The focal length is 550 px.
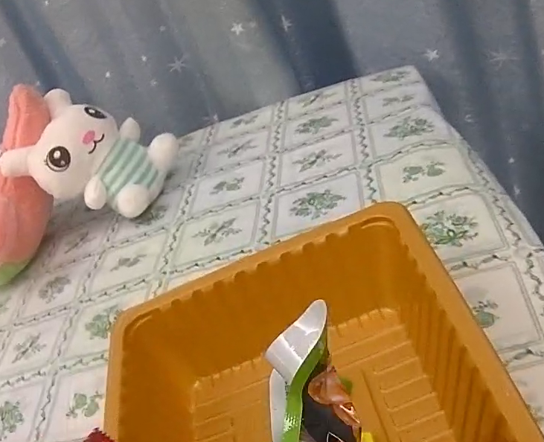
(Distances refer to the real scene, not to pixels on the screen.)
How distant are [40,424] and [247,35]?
527 mm

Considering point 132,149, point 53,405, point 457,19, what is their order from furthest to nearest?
point 457,19 → point 132,149 → point 53,405

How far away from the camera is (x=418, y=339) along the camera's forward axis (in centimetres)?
32.4

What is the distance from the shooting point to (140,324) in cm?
37.4

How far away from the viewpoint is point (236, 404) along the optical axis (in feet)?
1.17

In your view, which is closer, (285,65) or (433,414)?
(433,414)

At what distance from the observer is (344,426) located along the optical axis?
12.8 centimetres

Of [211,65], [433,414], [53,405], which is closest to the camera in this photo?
[433,414]

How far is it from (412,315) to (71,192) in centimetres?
42.7

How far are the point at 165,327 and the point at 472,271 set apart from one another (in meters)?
0.22

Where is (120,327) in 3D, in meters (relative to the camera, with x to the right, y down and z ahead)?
(-0.105, 0.070, 0.370)

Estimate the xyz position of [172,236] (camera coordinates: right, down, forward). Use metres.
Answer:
(-0.102, 0.015, 0.567)

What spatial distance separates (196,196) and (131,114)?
0.35 metres

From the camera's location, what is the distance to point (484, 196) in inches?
16.88

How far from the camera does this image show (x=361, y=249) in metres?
0.37

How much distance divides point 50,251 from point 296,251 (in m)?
0.42

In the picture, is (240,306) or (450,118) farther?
(450,118)

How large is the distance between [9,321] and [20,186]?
15.9cm

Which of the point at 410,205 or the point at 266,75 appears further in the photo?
the point at 266,75

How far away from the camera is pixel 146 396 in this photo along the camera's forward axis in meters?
0.34

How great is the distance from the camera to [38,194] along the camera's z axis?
0.64m

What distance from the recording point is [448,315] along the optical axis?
10.60 inches

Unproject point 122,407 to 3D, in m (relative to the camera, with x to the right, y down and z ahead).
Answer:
(-0.091, 0.107, 0.310)
